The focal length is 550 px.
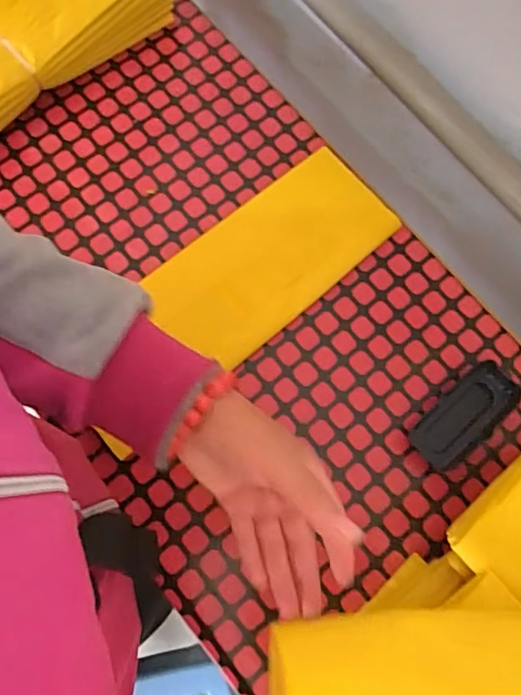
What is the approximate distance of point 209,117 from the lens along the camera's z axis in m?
0.598

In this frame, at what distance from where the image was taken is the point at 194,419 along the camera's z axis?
316 millimetres

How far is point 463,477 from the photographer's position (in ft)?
1.686

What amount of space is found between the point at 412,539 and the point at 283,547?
185mm

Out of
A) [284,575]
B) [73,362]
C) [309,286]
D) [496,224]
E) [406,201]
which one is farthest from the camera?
[406,201]

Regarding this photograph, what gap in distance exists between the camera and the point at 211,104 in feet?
1.964

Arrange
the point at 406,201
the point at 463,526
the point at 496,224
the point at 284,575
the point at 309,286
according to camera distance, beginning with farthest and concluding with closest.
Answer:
1. the point at 406,201
2. the point at 496,224
3. the point at 309,286
4. the point at 463,526
5. the point at 284,575

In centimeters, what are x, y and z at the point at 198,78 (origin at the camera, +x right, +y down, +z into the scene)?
(-6.9, -30.3, 61.6)

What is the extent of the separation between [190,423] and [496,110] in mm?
462

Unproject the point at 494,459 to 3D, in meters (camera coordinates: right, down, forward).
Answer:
(0.222, 0.106, 0.522)

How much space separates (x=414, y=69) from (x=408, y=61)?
0.040 ft

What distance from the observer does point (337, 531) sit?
296 mm

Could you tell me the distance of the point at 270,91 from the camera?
0.614 meters

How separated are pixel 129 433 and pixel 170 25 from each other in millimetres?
514

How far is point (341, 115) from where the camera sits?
2.506 ft

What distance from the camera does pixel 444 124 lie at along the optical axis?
1.864 feet

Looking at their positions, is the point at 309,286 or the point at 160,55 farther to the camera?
the point at 160,55

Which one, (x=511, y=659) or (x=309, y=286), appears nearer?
(x=511, y=659)

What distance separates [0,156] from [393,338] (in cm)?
44.8

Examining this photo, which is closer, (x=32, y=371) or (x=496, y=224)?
(x=32, y=371)

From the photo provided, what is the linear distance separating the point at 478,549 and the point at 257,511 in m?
0.163

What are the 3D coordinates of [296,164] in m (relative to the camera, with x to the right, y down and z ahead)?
(0.039, -0.197, 0.589)

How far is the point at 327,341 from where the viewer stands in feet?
1.771
